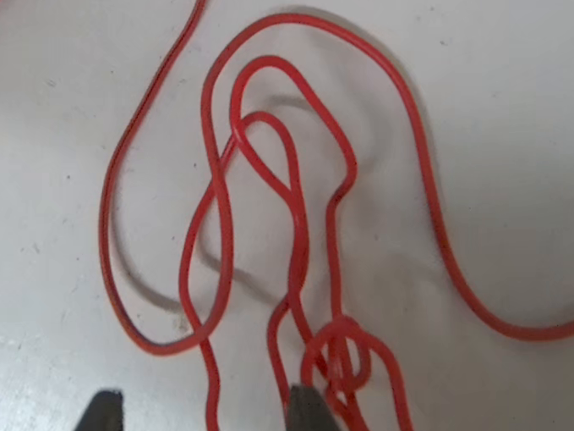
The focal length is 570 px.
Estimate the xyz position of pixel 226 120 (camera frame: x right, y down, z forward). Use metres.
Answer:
(-0.019, -0.027, 0.169)

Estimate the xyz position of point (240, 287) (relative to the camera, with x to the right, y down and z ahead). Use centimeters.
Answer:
(-1.4, 1.8, 16.8)

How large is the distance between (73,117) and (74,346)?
0.211 feet

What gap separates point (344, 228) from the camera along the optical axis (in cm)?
16.8

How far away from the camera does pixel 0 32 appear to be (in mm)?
172

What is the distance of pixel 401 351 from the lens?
167 mm

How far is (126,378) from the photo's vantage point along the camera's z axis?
0.17 metres

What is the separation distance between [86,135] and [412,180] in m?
0.10

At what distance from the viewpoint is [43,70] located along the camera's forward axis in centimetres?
17.1

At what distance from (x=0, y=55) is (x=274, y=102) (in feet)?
0.30

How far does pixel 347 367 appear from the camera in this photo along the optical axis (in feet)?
0.53

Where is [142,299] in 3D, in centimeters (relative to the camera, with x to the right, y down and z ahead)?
(-4.3, 2.2, 16.9)

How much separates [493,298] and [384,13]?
7.9 cm

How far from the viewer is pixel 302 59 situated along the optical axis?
0.555ft

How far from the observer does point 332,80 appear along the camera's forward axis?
169 mm

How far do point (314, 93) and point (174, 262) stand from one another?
62mm

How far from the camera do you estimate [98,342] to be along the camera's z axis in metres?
0.17
